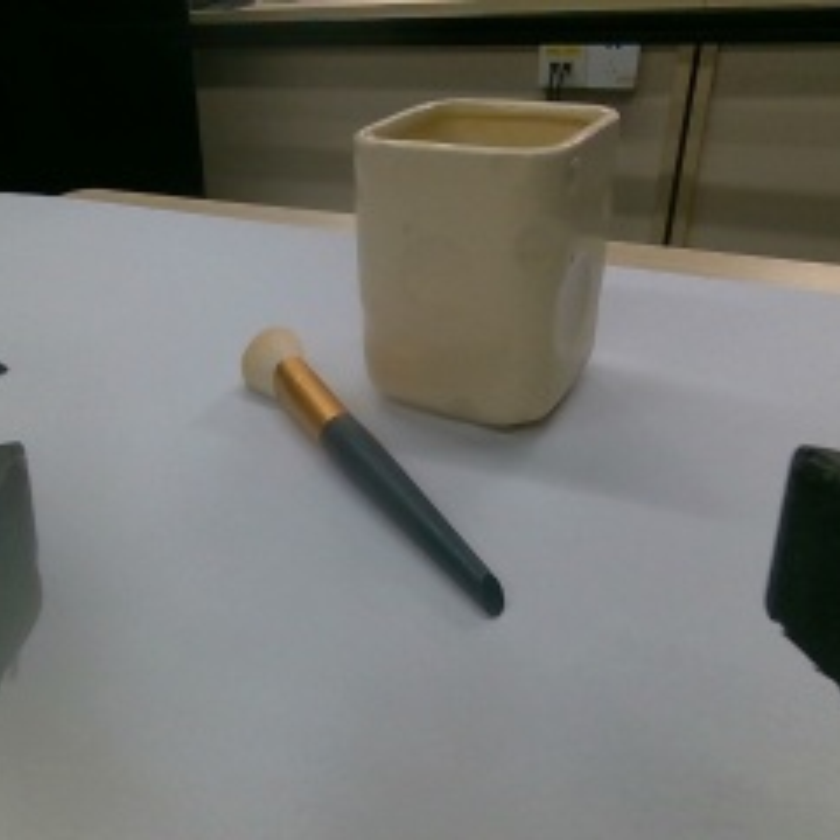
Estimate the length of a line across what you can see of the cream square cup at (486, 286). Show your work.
Actual span ≈ 13.4 cm
Opposite edges: (486, 99), (486, 425)
Span in the image = 425 − 99 = 326 px
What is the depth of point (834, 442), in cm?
27.7
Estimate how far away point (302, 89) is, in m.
1.589
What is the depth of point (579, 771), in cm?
17.7
